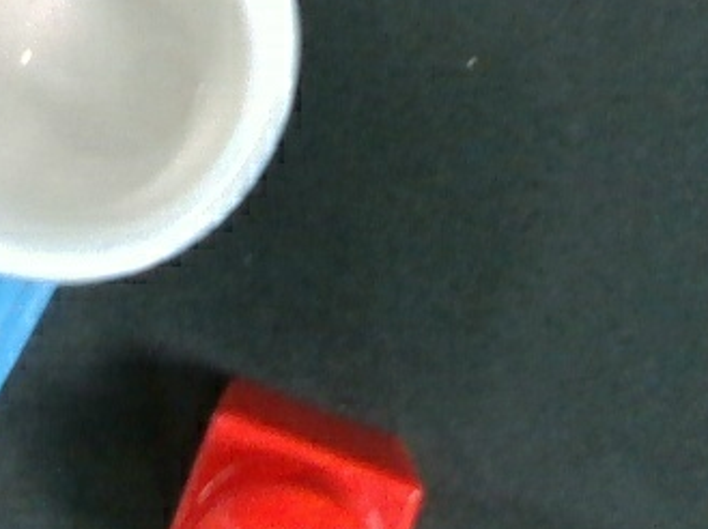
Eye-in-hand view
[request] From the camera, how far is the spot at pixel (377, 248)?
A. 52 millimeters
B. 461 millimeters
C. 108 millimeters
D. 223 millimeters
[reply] D
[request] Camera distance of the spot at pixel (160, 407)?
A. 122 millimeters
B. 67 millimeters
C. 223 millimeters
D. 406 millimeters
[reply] C
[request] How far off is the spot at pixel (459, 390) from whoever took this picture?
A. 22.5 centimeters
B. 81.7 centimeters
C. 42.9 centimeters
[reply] A
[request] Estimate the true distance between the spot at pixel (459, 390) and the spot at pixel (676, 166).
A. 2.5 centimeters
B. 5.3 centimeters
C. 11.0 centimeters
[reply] B
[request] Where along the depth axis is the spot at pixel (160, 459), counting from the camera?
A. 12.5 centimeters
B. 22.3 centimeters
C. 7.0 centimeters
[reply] B
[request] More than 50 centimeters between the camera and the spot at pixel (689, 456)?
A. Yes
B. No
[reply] B
